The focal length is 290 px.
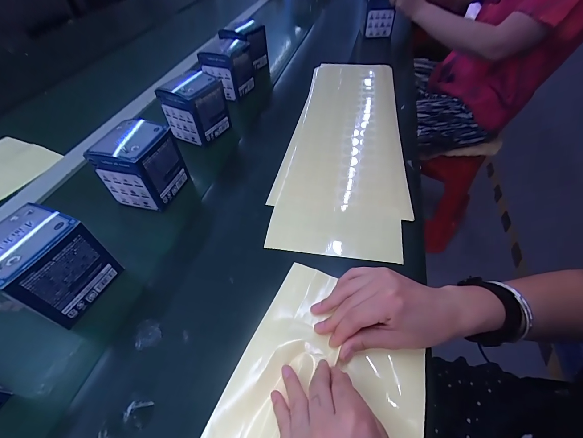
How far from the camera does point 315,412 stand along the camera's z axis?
0.618 feet

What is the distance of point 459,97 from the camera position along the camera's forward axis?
2.764 ft

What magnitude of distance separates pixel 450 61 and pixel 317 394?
106.2 cm

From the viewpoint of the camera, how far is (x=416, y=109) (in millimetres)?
804

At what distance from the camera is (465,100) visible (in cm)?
84.0

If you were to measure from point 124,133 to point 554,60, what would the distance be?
1006 mm

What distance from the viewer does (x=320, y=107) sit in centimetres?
88.5

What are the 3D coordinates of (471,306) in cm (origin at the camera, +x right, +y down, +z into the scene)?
(16.5, 8.0, 26.2)

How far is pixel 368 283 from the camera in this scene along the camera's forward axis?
0.272m

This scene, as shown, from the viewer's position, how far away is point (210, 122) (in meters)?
0.501

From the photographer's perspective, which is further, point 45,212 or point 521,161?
point 521,161

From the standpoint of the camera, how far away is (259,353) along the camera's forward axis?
0.270m

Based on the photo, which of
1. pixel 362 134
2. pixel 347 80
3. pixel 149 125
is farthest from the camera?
pixel 362 134

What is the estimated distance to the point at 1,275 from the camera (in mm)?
245

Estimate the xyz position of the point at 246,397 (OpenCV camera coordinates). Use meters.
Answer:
(-0.039, 0.155, 0.248)

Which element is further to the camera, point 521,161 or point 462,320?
point 521,161

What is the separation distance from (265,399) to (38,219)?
0.912 feet

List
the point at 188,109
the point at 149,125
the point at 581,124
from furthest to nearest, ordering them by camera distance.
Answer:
the point at 581,124 > the point at 188,109 > the point at 149,125

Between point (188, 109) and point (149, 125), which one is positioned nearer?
point (149, 125)

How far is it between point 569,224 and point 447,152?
2.783 ft

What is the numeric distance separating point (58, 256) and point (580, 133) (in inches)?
65.84

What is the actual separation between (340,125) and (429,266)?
0.945 m

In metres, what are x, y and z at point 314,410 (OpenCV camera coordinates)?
(0.015, 0.128, 0.192)
